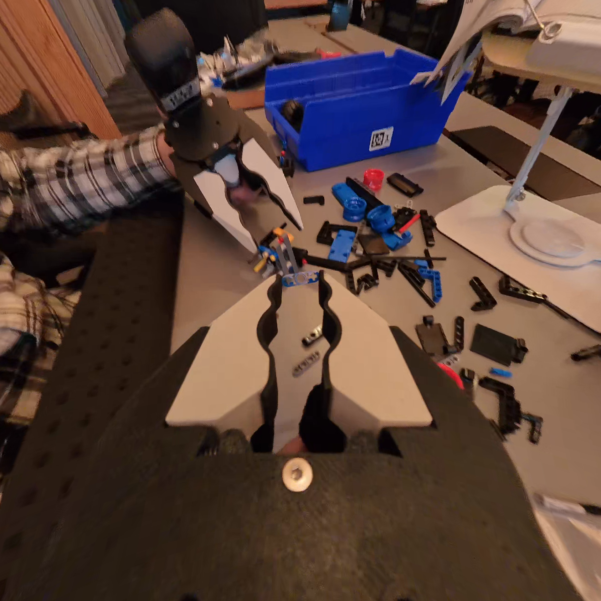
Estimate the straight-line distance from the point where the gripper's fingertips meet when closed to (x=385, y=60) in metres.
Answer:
0.624

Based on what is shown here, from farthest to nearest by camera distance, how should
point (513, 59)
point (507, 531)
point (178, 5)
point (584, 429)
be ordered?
point (178, 5)
point (513, 59)
point (584, 429)
point (507, 531)

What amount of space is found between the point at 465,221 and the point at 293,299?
0.849 ft

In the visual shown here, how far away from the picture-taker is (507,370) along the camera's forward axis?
221 mm

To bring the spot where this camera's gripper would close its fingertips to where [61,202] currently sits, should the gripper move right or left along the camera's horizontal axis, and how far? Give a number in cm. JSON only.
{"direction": "left", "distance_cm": 31.8}

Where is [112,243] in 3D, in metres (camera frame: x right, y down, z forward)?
(-0.237, -0.071, 0.318)

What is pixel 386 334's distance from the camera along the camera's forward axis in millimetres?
91

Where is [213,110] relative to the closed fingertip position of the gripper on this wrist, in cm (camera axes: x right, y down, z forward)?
(-8.7, -17.5, 10.0)

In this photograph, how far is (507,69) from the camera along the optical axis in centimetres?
23.5

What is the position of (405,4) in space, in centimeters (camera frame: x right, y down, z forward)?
(77.2, -218.2, 185.9)

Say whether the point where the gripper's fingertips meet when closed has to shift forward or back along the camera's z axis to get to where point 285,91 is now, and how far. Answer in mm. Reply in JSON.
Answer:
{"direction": "forward", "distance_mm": 343}

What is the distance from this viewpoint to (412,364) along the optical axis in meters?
0.079

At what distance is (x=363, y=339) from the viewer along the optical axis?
8.8 cm

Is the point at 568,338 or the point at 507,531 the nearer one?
the point at 507,531

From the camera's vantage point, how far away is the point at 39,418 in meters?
0.196

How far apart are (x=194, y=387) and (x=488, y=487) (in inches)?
2.84

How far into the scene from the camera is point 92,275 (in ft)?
0.941

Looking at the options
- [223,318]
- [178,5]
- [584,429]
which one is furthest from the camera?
[178,5]

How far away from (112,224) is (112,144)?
0.100 m

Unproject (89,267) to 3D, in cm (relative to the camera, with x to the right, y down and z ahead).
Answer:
(-39.5, -6.1, 47.1)

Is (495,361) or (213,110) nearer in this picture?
(495,361)

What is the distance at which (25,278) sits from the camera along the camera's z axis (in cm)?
28.7

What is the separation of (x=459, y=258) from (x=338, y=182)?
226mm

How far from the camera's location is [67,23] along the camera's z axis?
2.899 meters

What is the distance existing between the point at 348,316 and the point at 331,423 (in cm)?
13.4

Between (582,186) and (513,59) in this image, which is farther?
(582,186)

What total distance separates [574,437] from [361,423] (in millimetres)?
235
